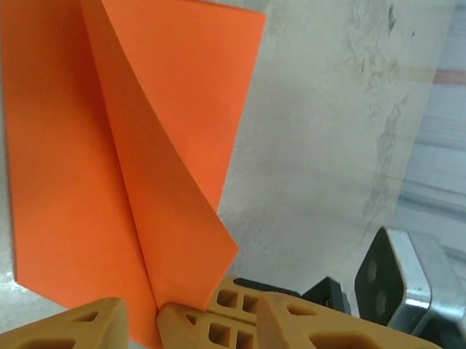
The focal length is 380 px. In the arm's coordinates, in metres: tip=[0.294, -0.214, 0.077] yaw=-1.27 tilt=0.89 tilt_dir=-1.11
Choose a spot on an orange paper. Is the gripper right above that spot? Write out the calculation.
Orange paper: at (127, 78)
Spot straight below the gripper: (57, 237)
Offset right in the picture ≈ 0.013 m
Offset up in the picture ≈ 0.053 m
Picture right, in the arm's axes = (cos(yaw), sin(yaw)) = (cos(-1.27), sin(-1.27)) = (0.296, -0.955)
Picture up, in the arm's axes = (-sin(yaw), cos(yaw)) = (0.955, 0.296)
Move = offset right × picture right + offset up × picture up = 0.013 × (0.296, -0.955) + 0.053 × (0.955, 0.296) = (0.054, 0.003) m
Target = tip + move = (0.294, -0.214) + (0.054, 0.003) = (0.348, -0.211) m
Length of the move = √(0.054² + 0.003²) = 0.054 m
Lined up (within 0.02 m)? 0.054 ≥ 0.02, so no
